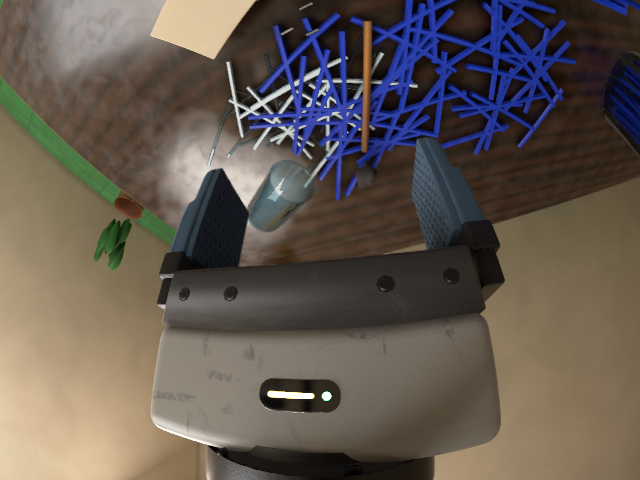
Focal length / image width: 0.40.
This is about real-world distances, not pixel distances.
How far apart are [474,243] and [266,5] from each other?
32.9 cm

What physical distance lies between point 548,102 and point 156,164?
721 mm

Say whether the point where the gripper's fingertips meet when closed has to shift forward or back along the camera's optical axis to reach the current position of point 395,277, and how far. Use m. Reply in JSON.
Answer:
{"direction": "back", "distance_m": 0.064}

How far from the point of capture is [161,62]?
249mm

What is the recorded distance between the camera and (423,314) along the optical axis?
0.056 m

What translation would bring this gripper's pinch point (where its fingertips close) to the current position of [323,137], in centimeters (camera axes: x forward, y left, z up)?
(25.1, -0.5, 12.9)

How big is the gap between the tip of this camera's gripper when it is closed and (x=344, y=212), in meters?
0.406

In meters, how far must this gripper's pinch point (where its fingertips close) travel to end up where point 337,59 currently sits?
0.239

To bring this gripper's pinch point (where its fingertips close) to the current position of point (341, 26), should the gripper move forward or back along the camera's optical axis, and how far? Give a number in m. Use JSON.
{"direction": "forward", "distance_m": 0.105}

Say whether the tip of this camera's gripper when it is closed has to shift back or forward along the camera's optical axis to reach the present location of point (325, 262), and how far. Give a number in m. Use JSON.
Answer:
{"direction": "back", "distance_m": 0.058}

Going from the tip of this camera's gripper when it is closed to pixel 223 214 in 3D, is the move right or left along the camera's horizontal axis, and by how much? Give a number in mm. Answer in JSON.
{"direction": "left", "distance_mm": 48}

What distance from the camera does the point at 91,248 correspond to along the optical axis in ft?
4.312

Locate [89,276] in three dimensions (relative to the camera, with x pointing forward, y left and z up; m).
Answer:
(1.257, 1.606, -0.254)

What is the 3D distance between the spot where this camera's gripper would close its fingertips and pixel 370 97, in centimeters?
25.1

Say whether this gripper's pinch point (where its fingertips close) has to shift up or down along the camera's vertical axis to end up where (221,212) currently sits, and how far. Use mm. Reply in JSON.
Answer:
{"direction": "down", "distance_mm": 18}

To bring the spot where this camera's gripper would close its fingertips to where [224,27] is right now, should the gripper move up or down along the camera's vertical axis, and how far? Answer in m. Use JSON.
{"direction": "up", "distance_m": 0.180}

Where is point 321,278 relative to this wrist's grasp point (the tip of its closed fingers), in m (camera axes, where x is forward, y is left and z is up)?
(-0.060, 0.000, -0.042)

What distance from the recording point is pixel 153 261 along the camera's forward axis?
181.4cm

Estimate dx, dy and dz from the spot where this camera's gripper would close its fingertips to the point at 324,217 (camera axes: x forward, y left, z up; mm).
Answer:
(417, -9, 17)

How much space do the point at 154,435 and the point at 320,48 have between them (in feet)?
7.729
